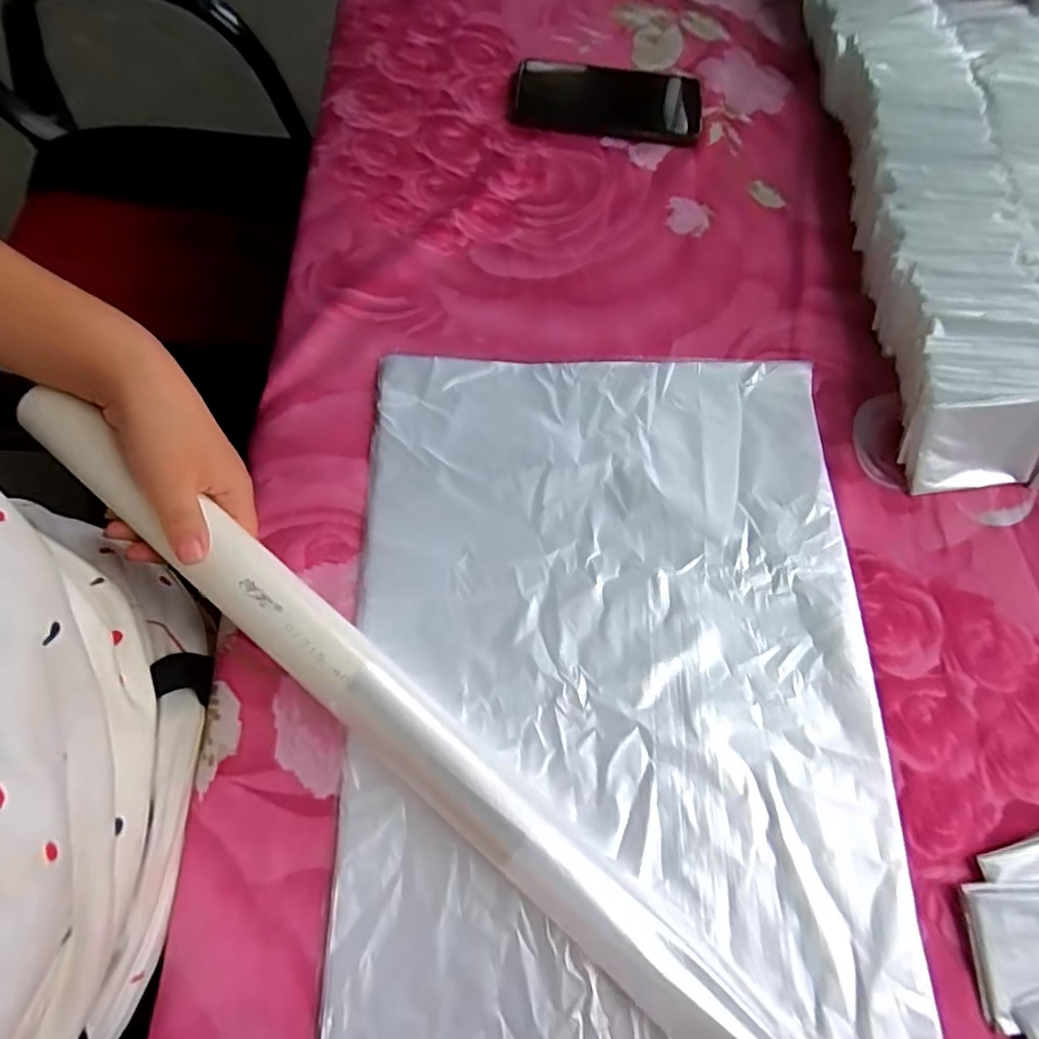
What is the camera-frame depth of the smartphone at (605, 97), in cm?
50.6
